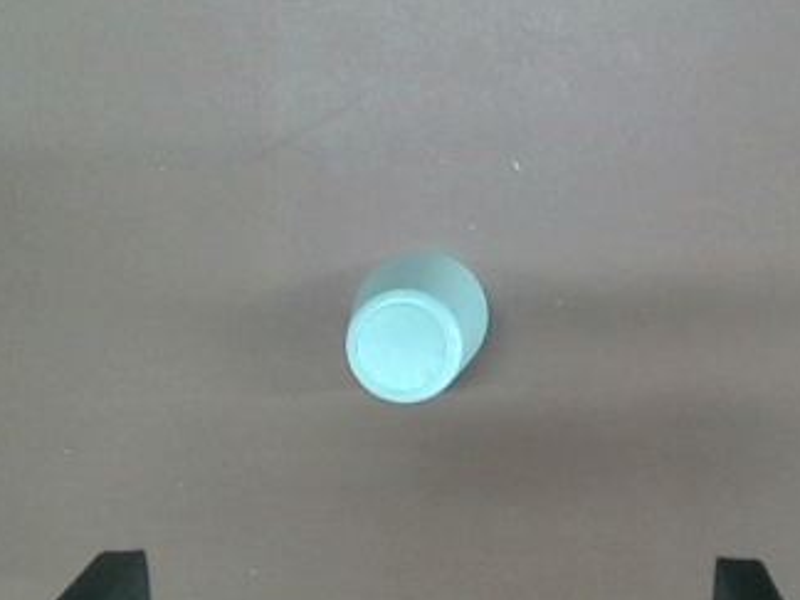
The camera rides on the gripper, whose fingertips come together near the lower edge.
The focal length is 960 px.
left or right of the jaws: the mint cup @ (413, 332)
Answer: Left, I think.
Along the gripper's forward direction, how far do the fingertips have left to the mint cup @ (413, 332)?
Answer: About 29.2 cm along the axis.
